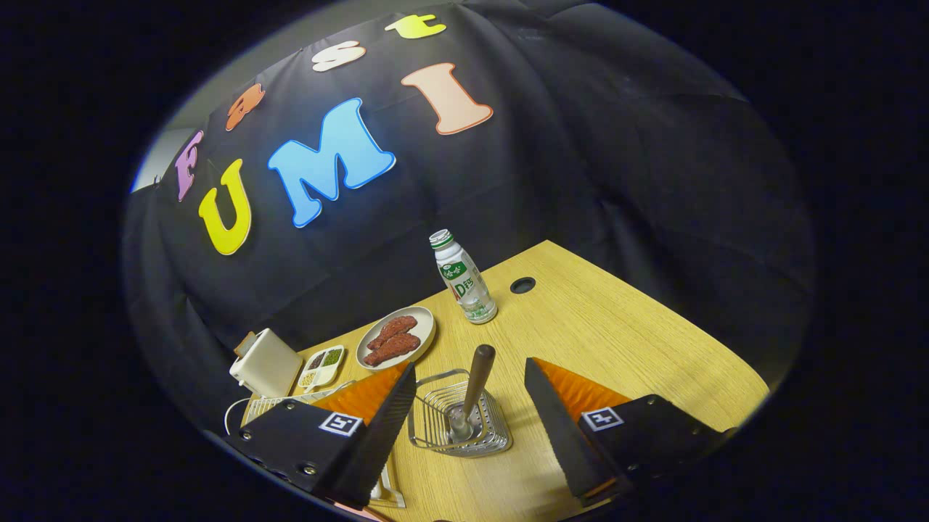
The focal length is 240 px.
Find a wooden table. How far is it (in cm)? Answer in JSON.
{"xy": [618, 349], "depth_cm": 25.0}
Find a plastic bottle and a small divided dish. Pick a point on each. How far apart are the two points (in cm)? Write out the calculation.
Plastic bottle: at (464, 278), depth ≈ 39.6 cm
Small divided dish: at (322, 364), depth ≈ 48.4 cm
Gap across the image ≈ 46.2 cm
Depth gap = 48.4 - 39.6 = 8.8 cm
Straight-line distance = sqrt(gap across the image^2 + depth gap^2) = sqrt(46.2^2 + 8.8^2) = 47.0 cm
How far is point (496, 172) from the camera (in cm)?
56.6
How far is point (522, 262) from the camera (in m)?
0.619
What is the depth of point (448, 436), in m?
0.213
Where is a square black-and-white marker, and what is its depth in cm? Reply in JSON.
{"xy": [341, 424], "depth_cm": 5.9}
